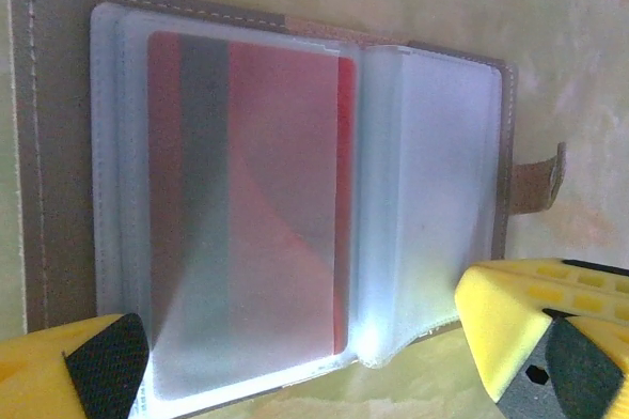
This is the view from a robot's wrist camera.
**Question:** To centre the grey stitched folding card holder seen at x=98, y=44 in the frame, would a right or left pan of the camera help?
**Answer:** left

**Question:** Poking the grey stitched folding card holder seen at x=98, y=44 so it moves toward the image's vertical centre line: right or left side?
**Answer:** left

